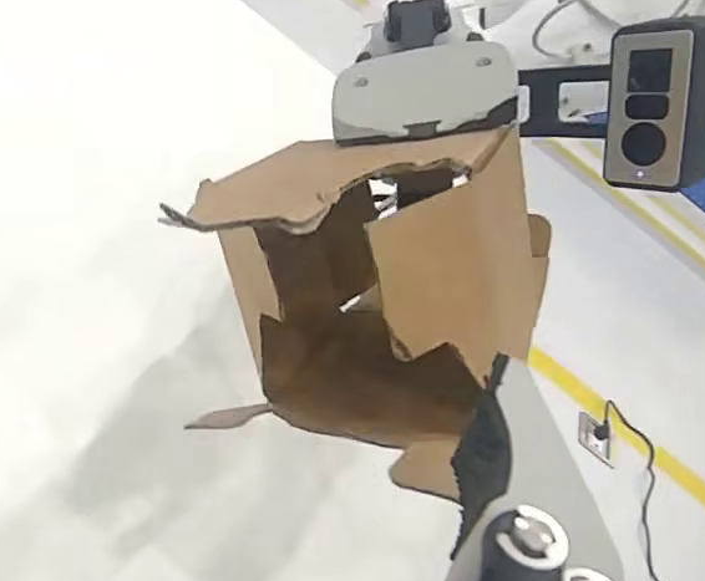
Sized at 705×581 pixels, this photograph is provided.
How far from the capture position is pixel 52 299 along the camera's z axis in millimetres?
297

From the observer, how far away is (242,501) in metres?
0.298

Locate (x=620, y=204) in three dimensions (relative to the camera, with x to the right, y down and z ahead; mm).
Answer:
(1123, -361, 2895)

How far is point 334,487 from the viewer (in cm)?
34.5

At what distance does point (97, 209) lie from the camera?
1.171 ft

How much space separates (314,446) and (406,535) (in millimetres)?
75

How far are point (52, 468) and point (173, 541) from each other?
6.7 cm

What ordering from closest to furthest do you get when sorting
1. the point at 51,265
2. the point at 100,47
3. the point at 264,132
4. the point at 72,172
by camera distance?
the point at 51,265 → the point at 72,172 → the point at 100,47 → the point at 264,132

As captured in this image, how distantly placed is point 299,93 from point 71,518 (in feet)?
1.590

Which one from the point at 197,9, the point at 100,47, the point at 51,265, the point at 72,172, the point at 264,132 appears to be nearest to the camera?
the point at 51,265

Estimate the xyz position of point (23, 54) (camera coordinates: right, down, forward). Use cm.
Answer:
(-23.5, -17.5, 40.0)

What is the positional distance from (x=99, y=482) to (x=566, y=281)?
208.5 centimetres

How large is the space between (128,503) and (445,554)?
0.660 feet

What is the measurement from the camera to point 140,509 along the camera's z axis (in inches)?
10.24

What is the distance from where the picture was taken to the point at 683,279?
9.012 feet

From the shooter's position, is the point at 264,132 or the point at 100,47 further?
the point at 264,132

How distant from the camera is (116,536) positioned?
246 mm

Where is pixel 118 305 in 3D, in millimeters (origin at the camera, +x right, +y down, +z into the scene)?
(-131, 8, 324)

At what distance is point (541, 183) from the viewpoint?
8.466ft

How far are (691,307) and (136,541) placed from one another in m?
2.727

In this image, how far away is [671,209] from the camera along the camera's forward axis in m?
3.074

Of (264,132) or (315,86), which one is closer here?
(264,132)
